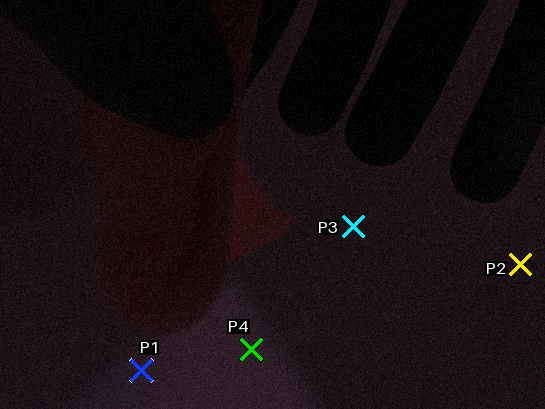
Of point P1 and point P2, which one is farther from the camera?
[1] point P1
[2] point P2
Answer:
2
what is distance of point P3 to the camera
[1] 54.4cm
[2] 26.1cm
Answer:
1
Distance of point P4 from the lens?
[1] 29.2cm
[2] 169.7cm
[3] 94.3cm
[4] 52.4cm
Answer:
4
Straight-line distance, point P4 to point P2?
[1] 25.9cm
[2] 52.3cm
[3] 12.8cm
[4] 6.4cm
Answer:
1
